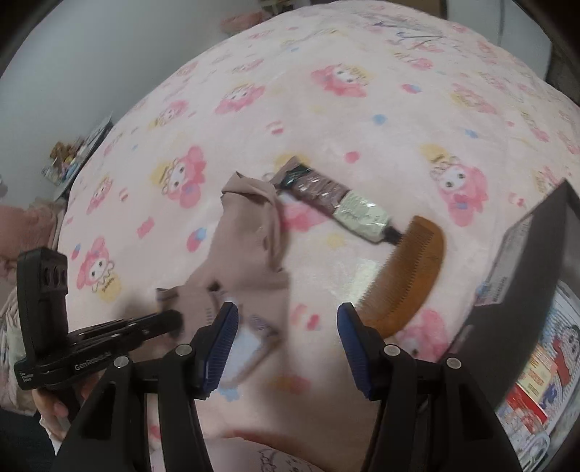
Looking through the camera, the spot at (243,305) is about 18.4 cm away.
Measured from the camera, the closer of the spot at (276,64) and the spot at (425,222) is the spot at (425,222).
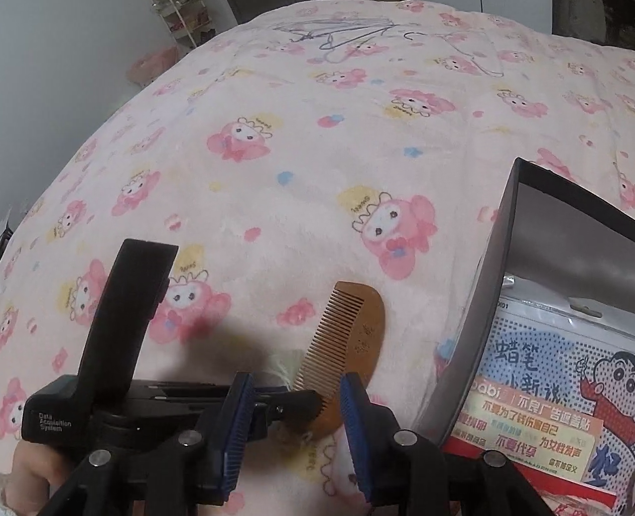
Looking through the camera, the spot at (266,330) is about 22.7 cm away.
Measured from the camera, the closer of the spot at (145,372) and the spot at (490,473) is the spot at (490,473).
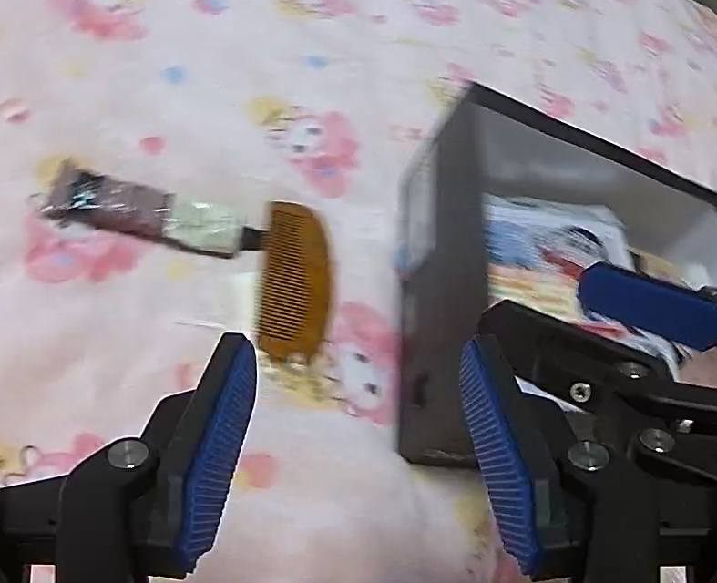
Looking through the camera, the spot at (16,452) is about 23.3 cm away.
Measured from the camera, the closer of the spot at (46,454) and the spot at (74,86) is the spot at (46,454).
